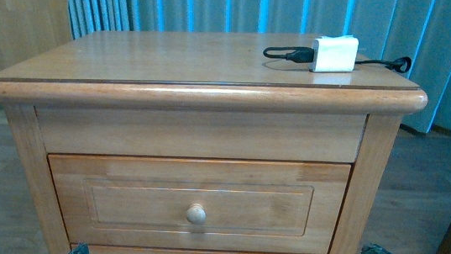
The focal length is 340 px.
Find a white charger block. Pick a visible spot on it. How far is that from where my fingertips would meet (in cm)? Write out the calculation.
Where the fingertips would meet: pixel (220, 252), depth ≈ 10.0 cm
White charger block: pixel (334, 55), depth ≈ 38.8 cm
Ahead = object depth - fingertip depth = 38.8 - 10.0 = 28.8 cm
Right of the fingertips ≈ 15.5 cm
Down from the fingertips ≈ -16.4 cm
Distance = √(ahead² + right² + down²) = √(28.8² + 15.5² + (-16.4)²) = 36.6 cm
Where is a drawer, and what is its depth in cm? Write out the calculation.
Location: (279, 207)
Edges: (59, 200), (338, 209)
Size in the image = √((338 - 59)² + (209 - 200)²) = 279 px
Physical size ≈ 37.0 cm
Depth = focal length × physical size / size in the image = 340 × 37.0 / 279 = 45.1 cm
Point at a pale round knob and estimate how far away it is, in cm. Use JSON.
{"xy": [196, 215], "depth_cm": 42.3}
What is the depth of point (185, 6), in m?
1.330
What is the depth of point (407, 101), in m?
0.343
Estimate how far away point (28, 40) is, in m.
1.481
